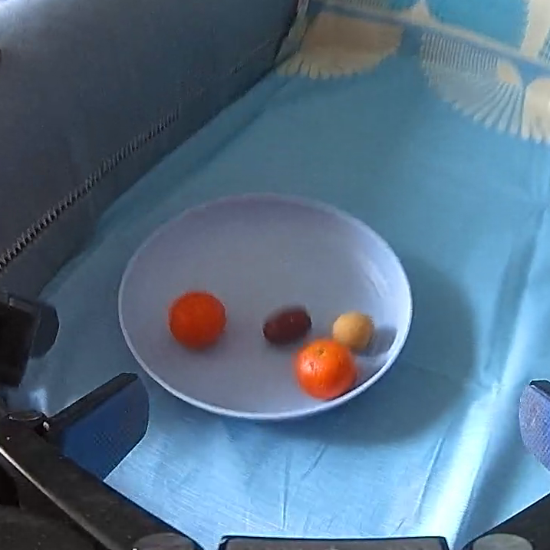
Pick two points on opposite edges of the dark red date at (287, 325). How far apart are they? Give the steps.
True size ≈ 3.2 cm
Opposite edges: (263, 332), (311, 320)
Apparent size = √((311 − 263)² + (332 − 320)²) = 49 px
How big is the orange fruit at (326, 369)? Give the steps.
True size ≈ 3.7 cm
Opposite edges: (295, 369), (357, 369)
Apparent size = 357 − 295 = 62 px
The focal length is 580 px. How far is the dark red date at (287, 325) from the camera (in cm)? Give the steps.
Depth = focal length × true size / apparent size = 580 × 3.2 / 49 = 37.9 cm
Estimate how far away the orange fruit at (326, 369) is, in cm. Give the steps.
Depth = focal length × true size / apparent size = 580 × 3.7 / 62 = 34.6 cm
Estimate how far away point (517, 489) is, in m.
0.31
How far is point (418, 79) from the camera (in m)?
0.67
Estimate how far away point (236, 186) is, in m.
0.50
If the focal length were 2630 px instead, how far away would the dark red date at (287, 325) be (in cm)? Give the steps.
Depth = focal length × true size / apparent size = 2630 × 3.2 / 49 = 171.8 cm
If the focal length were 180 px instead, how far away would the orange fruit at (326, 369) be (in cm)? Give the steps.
Depth = focal length × true size / apparent size = 180 × 3.7 / 62 = 10.7 cm
